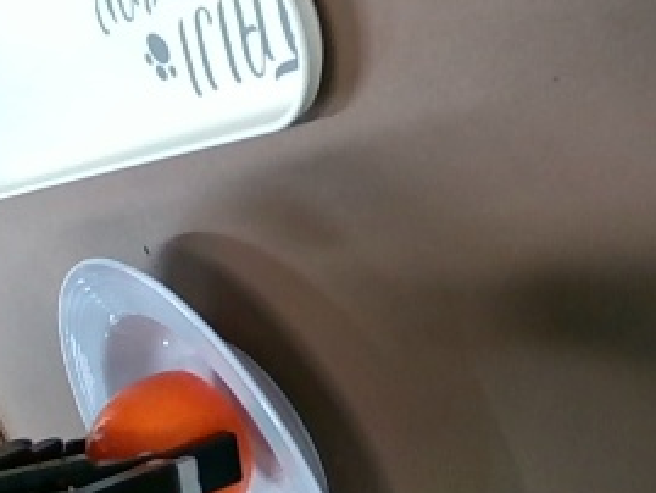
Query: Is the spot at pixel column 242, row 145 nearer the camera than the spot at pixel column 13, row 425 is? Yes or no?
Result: Yes.
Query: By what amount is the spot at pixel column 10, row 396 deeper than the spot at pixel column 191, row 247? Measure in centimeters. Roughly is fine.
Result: 36
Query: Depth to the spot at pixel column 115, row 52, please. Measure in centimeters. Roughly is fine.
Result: 39
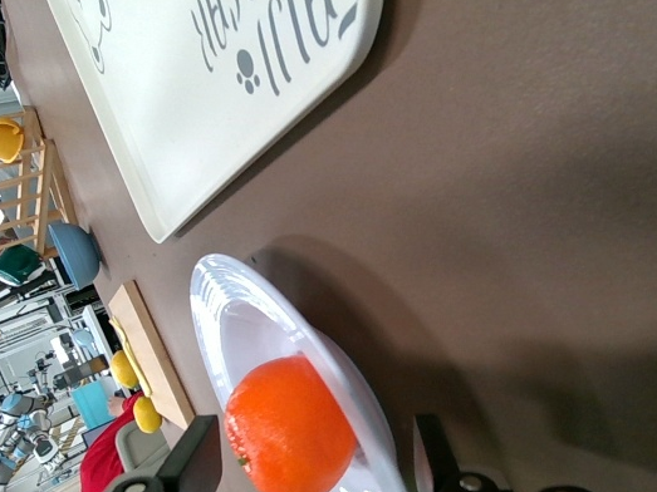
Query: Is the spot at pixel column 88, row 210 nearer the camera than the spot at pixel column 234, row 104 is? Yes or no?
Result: No.
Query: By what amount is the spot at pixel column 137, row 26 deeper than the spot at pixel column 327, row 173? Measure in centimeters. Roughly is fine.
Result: 11
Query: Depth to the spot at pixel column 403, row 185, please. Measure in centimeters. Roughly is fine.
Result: 17
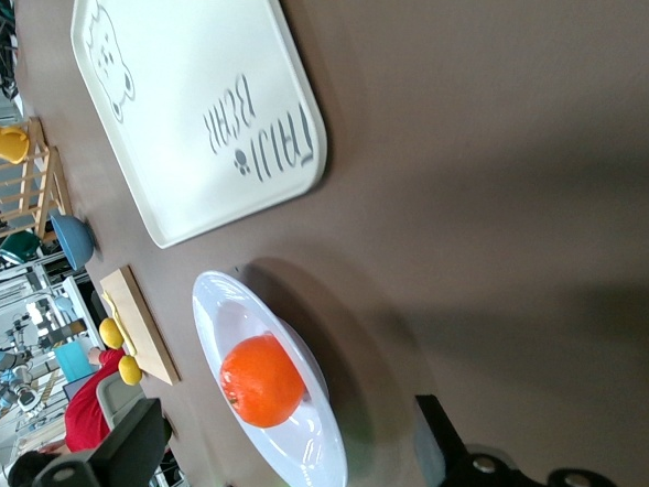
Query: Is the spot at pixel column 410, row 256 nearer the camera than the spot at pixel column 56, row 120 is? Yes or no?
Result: Yes.
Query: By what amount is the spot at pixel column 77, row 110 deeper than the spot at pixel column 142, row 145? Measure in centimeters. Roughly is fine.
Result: 19
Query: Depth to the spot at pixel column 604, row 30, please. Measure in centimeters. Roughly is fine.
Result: 13
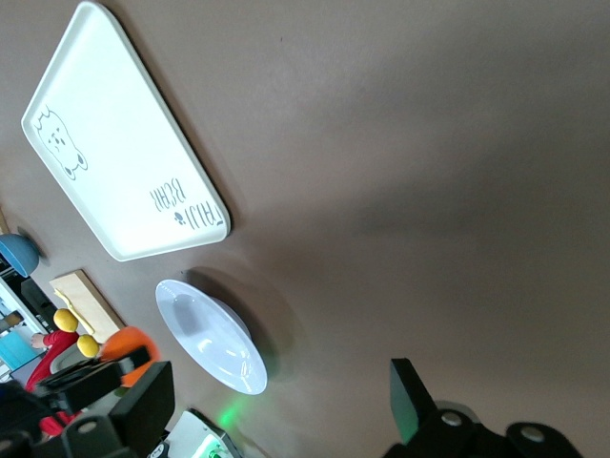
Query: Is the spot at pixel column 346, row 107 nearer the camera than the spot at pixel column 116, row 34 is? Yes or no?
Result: Yes.
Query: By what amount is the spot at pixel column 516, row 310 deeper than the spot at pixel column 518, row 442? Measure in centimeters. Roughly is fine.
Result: 18
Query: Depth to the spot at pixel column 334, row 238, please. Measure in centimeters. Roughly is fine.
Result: 33
